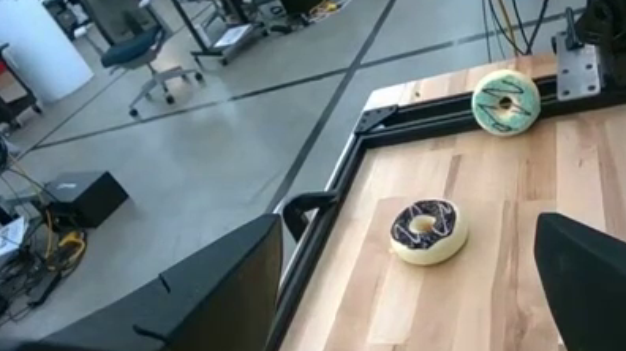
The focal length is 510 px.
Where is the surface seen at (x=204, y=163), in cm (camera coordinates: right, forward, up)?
(-67.2, 330.8, 8.0)

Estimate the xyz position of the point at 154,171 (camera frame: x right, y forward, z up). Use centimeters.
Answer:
(-105.5, 356.0, 3.3)

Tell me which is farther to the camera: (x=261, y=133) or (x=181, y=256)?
(x=261, y=133)

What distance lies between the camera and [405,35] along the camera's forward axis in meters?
3.526

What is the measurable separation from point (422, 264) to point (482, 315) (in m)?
0.095

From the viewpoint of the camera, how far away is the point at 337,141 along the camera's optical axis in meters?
2.773

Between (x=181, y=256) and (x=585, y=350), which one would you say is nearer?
(x=585, y=350)

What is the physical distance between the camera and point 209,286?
0.074m

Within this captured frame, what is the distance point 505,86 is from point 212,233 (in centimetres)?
214.8

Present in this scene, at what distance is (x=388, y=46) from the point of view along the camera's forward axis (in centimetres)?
351.4

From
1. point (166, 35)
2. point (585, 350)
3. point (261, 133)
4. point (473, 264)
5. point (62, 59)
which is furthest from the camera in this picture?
point (62, 59)

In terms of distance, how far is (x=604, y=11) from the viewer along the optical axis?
51.3 cm

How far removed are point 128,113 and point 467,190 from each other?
470.3 centimetres

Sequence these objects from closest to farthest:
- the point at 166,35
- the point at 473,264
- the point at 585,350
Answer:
the point at 585,350 → the point at 473,264 → the point at 166,35

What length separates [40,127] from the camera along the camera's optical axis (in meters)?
5.702

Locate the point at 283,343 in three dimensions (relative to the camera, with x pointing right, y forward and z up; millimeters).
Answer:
(-29, 549, -174)

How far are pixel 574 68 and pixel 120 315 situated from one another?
70.3 cm

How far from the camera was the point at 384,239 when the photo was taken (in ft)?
1.966

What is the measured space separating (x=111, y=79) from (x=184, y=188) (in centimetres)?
347.9

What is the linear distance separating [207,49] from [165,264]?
109.12 inches

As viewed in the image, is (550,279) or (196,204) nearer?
(550,279)

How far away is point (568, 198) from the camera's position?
1.677ft

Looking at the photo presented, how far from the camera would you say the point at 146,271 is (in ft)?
8.542
